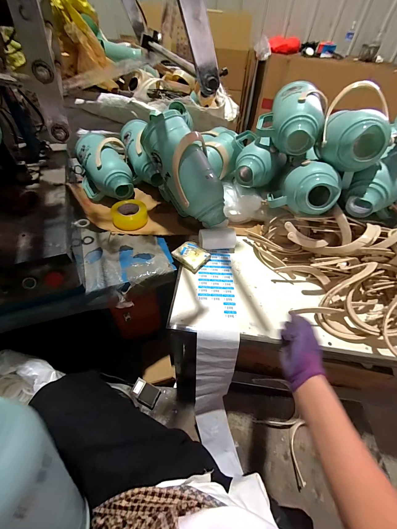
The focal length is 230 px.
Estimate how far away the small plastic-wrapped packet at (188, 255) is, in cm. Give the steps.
Endpoints: (179, 246), (203, 266)
Physical span ≈ 10.0 cm
Apparent span = √((203 − 179)² + (266 − 246)²) = 31 px
Depth = focal length × physical span ÷ apparent span = 230 × 10.0 ÷ 31 = 74.2 cm
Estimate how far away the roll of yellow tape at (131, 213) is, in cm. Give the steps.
Endpoints: (110, 215), (148, 215)
Physical span ≈ 13.9 cm
Apparent span = 148 − 110 = 38 px
Depth = focal length × physical span ÷ apparent span = 230 × 13.9 ÷ 38 = 84.1 cm
